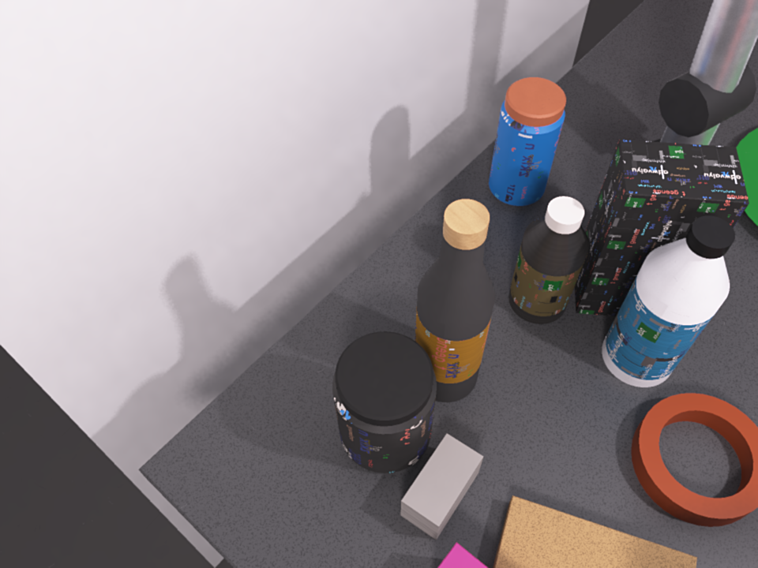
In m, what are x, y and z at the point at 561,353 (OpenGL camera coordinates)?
(0.173, -0.066, -0.669)

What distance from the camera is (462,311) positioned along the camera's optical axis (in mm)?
520

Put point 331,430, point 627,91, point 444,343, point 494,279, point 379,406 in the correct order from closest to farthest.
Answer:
point 379,406 → point 444,343 → point 331,430 → point 494,279 → point 627,91

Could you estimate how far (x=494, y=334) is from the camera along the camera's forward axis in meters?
0.682

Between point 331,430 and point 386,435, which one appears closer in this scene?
point 386,435

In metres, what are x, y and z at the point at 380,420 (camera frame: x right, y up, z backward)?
(0.001, -0.099, -0.515)

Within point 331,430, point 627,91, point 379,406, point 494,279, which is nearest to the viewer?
point 379,406

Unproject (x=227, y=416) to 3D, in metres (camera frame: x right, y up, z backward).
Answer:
(-0.137, -0.120, -0.639)

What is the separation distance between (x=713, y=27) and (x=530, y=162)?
0.640 ft

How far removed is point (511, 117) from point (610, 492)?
353mm

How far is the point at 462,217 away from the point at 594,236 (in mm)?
223

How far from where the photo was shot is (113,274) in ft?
2.185

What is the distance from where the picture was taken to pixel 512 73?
1123mm

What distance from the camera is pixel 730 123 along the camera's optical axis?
835 mm

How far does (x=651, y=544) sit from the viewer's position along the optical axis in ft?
1.810

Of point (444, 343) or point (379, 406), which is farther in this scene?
point (444, 343)

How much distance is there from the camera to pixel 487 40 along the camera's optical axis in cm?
99.3

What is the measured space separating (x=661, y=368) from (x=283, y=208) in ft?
1.467

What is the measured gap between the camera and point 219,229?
756mm

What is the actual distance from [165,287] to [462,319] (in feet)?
1.172

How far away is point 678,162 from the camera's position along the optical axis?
22.14 inches

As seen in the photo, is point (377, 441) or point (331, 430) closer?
point (377, 441)

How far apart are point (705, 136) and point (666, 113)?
0.046 meters
